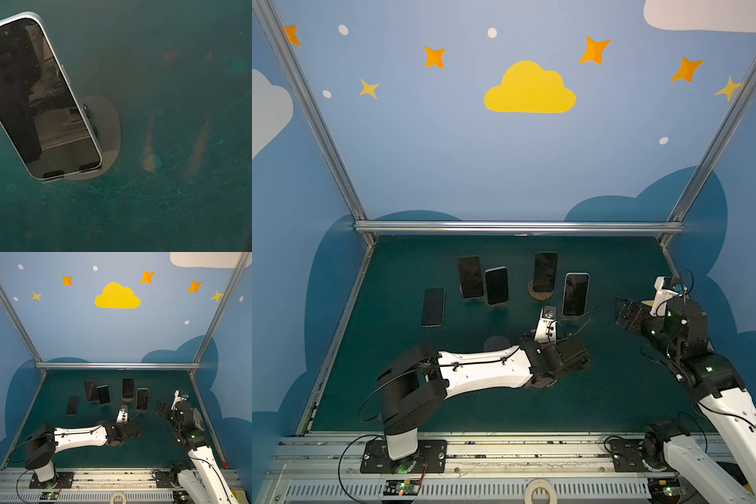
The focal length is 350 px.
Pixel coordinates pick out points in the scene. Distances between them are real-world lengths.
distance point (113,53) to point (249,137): 6.5in
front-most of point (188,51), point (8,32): point (8,32)
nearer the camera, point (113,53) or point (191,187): point (191,187)
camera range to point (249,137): 13.1in
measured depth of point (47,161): 12.7in
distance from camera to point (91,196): 14.2in
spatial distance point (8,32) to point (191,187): 7.9in
